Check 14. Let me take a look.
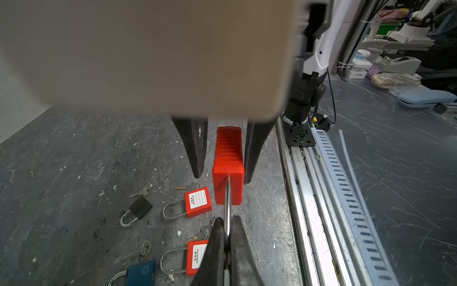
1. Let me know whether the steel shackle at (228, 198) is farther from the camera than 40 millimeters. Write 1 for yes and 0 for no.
1
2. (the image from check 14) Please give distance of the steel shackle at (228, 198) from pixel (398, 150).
520 millimeters or so.
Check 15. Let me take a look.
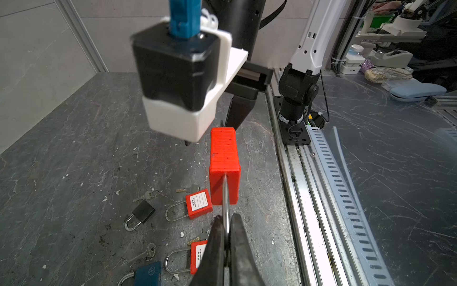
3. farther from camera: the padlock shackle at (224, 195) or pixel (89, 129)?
Pixel (89, 129), I'd say.
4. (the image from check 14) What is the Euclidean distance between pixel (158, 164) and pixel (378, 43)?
Just about 957 millimeters.
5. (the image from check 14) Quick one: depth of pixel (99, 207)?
I'd estimate 302 millimeters.
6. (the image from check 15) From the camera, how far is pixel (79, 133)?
Looks like 456 millimeters.
